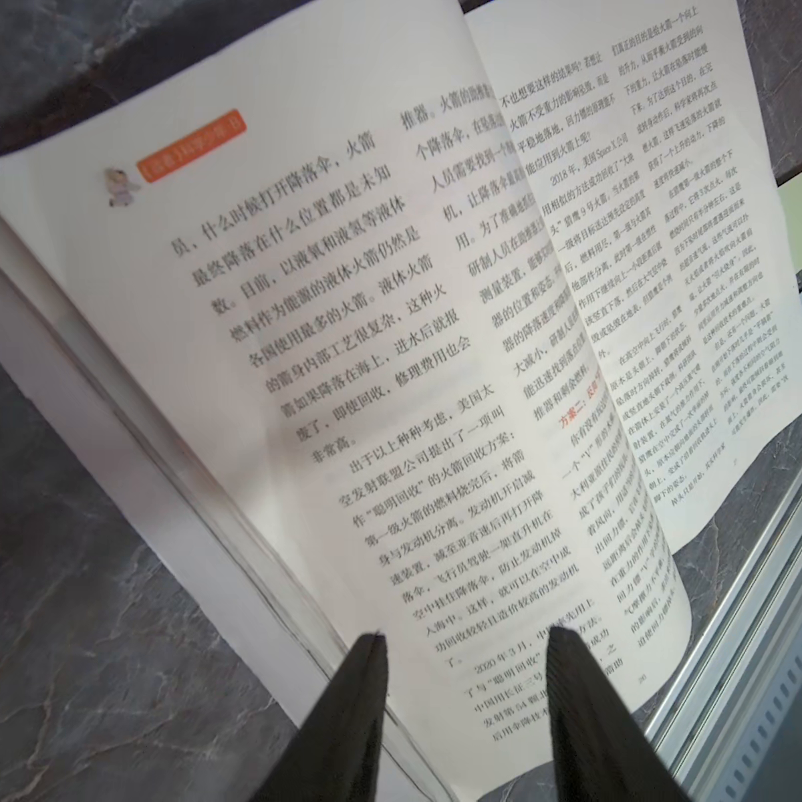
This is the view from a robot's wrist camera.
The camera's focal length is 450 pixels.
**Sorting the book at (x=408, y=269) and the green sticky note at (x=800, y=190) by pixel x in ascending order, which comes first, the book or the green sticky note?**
The book

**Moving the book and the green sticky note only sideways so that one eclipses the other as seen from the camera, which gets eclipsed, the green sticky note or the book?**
The green sticky note

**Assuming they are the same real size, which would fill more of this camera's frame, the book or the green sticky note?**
The book

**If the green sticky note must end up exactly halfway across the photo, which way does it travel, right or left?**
Left

